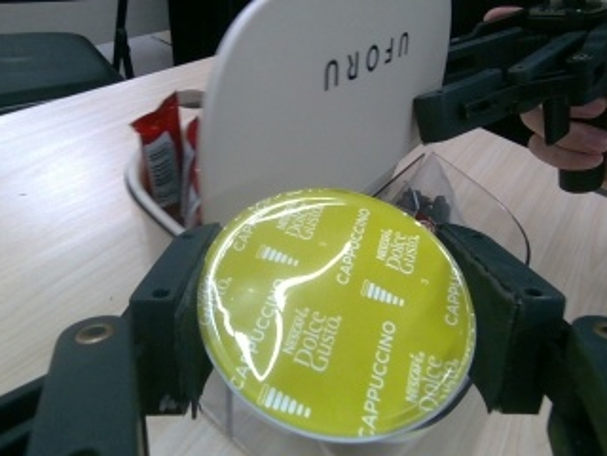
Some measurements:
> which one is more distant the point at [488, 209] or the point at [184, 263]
point at [488, 209]
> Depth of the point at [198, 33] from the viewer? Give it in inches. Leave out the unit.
59.8
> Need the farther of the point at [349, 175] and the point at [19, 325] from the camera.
point at [19, 325]
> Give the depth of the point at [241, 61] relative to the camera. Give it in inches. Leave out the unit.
4.1
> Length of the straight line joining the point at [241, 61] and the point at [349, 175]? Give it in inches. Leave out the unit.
3.3
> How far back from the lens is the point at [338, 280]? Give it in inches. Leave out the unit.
3.0
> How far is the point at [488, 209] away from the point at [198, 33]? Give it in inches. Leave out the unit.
61.2
